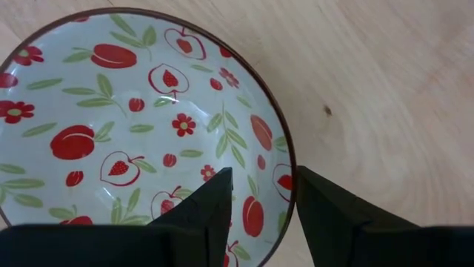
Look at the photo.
fingers to the bowl at (138, 107) forward along the gripper's pointing direction:
34 mm
L/R of the bowl at (138, 107) w.r.t. gripper:
left
Gripper-view vertical move to the bowl at (138, 107):
up
